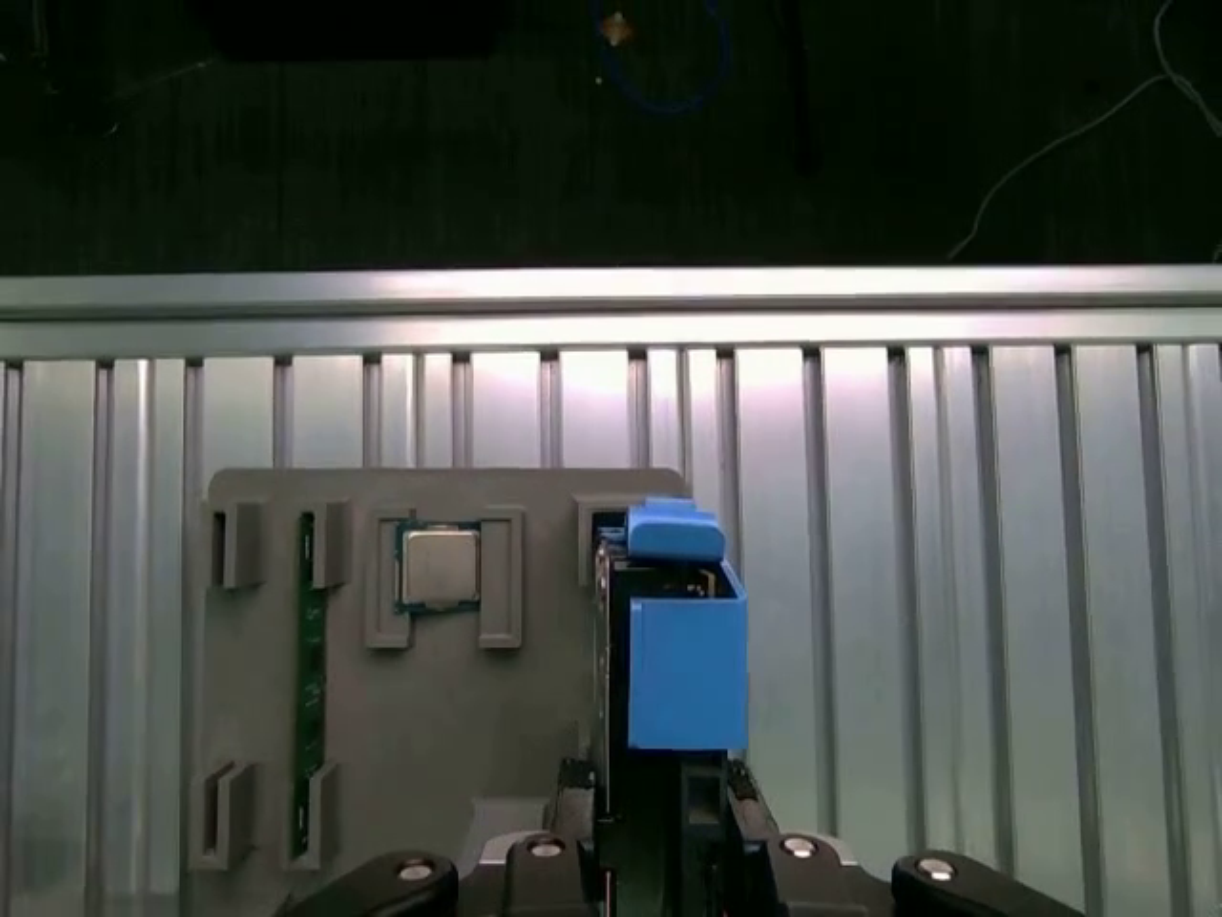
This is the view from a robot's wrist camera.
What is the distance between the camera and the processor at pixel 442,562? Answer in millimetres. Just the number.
315
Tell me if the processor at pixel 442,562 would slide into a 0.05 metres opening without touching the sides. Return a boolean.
true
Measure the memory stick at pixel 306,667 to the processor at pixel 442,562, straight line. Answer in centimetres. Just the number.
6.7
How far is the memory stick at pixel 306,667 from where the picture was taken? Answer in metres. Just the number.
0.302
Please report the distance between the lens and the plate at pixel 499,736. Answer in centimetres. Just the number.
32.1
